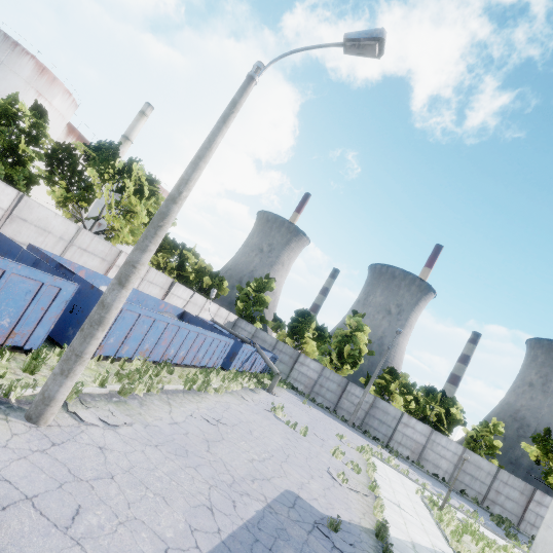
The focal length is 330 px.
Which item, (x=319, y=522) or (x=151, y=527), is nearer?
(x=151, y=527)

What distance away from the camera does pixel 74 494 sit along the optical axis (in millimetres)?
5018

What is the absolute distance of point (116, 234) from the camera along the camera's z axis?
72.3 ft

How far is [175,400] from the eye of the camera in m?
11.7

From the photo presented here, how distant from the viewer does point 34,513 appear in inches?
170

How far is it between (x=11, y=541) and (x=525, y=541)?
33.6 meters

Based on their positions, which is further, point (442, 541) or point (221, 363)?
point (221, 363)

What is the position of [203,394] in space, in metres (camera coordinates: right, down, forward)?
(-3.30, 5.30, 14.36)

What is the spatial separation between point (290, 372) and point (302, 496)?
84.7 feet

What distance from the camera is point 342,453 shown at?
1741 centimetres

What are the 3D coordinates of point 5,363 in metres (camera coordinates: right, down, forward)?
(-6.58, 2.12, 7.69)

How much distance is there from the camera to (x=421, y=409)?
114 ft

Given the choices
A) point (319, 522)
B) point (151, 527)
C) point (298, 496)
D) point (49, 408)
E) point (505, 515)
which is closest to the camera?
point (151, 527)

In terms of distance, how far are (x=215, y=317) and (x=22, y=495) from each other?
2896 centimetres

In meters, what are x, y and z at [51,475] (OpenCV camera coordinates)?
(-3.71, 3.29, 5.15)

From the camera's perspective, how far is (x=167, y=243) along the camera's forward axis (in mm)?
27469

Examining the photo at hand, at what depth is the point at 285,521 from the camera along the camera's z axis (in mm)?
7792

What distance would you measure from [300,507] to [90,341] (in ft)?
24.0

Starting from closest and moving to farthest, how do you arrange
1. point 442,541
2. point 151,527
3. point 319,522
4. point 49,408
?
point 151,527, point 49,408, point 319,522, point 442,541

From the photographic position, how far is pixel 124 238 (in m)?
21.8

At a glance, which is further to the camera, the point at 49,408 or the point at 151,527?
the point at 49,408

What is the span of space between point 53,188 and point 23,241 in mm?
10046

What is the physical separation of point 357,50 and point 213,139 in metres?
3.58
